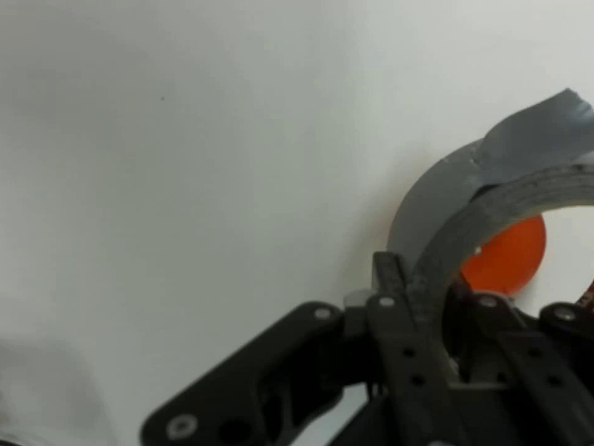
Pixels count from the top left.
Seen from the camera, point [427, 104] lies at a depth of 0.220 m.
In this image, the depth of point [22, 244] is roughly 0.264 m.
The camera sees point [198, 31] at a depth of 0.221 m.
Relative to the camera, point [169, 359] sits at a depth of 0.279 m.
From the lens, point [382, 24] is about 0.211 m away.
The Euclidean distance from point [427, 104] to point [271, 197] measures 0.092 m.
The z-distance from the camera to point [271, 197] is 0.242 m.
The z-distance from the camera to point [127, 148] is 0.242 m.
